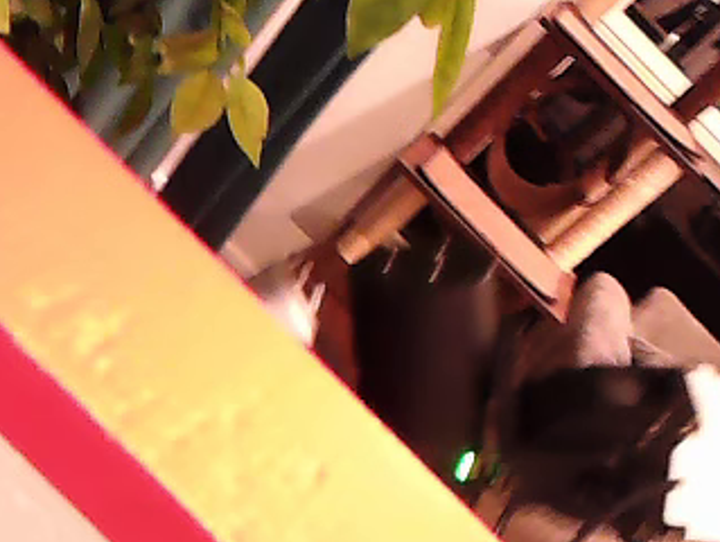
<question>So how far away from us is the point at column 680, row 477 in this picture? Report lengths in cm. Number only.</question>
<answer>41.9</answer>
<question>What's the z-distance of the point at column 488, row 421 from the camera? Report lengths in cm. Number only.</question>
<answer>43.4</answer>
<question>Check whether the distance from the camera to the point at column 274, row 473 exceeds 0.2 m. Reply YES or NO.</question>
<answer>NO</answer>
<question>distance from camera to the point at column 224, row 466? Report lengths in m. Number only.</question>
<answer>0.128</answer>
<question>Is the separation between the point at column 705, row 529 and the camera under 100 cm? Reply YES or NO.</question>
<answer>YES</answer>
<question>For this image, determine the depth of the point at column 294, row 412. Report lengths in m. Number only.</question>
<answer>0.143</answer>
